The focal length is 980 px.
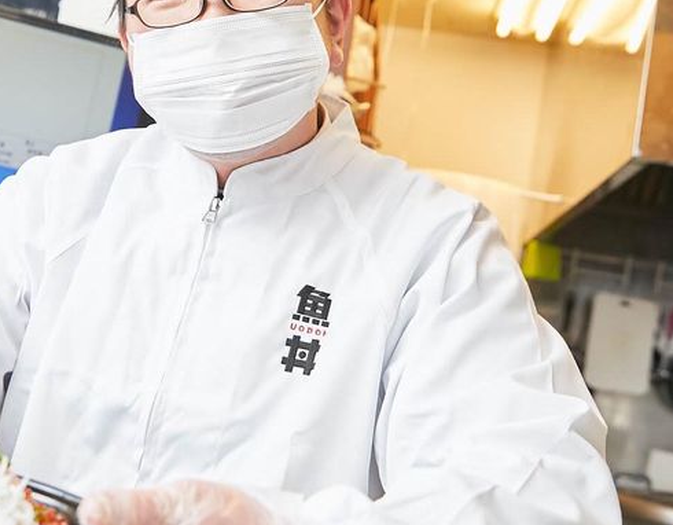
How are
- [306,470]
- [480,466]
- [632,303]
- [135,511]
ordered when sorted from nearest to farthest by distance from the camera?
[135,511], [480,466], [306,470], [632,303]

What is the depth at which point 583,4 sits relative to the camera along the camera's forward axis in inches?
130

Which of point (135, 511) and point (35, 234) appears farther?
point (35, 234)

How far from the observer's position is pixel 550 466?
3.00ft

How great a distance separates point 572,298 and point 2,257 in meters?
3.03

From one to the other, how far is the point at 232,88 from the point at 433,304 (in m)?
0.38

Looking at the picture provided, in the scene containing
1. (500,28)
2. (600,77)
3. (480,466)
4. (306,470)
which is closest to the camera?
(480,466)

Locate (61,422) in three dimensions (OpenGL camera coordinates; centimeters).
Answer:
(-34, -20, -119)

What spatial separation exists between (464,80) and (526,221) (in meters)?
1.51

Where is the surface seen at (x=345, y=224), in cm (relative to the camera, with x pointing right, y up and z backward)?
(1, 5, -128)

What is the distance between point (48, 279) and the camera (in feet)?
4.10

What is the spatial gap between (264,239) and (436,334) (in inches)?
11.2

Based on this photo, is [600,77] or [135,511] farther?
[600,77]

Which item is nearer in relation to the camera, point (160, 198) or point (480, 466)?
point (480, 466)

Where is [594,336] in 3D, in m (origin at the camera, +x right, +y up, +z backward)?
(0.97, -0.28, -3.80)

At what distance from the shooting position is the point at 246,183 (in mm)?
1287

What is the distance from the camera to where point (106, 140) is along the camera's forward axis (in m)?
1.39

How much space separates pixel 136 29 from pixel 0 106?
73 centimetres

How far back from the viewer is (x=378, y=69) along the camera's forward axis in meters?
3.81

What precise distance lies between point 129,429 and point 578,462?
1.73 feet

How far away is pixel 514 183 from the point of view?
16.6 ft

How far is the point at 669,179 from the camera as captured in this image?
257cm

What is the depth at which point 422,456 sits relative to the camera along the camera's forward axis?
3.37ft
